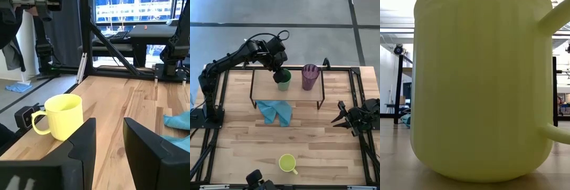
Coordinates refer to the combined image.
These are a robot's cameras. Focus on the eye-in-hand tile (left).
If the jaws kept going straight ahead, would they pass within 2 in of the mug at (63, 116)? no
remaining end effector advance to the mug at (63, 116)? Close to 9.1 in.
